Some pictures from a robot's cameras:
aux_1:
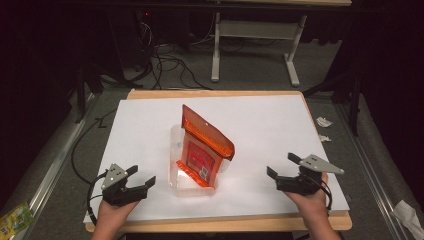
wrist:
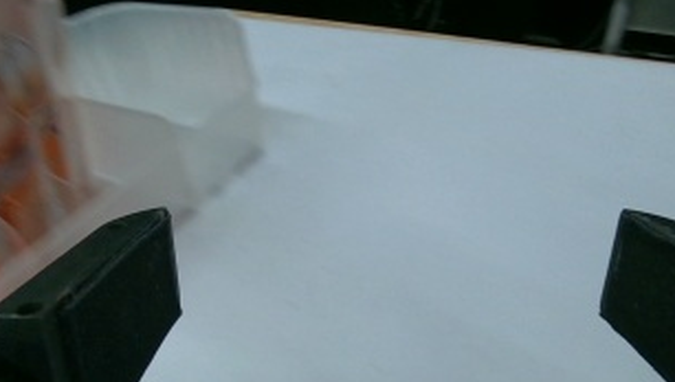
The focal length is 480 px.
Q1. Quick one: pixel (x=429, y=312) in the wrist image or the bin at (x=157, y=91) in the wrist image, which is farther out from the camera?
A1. bin at (x=157, y=91) in the wrist image

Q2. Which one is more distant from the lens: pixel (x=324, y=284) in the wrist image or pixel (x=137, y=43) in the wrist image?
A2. pixel (x=137, y=43) in the wrist image

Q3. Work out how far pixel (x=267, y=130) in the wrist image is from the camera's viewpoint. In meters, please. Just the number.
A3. 0.371

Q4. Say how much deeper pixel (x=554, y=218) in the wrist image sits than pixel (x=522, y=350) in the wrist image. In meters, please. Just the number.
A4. 0.060

